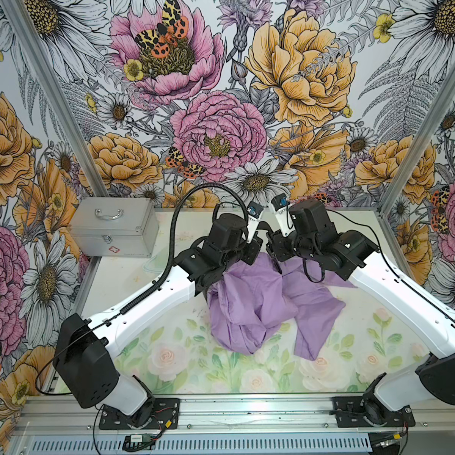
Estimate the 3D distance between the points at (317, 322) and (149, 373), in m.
0.52
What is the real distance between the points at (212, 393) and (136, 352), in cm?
25.9
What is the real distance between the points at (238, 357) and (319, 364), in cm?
23.6
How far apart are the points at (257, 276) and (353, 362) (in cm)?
37.3
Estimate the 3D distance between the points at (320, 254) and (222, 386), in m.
0.51
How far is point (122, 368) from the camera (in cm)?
82.9
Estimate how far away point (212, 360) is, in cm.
84.6
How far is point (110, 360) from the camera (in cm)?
44.3
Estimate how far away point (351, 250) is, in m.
0.51
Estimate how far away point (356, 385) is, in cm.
80.5
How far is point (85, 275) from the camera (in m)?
1.09
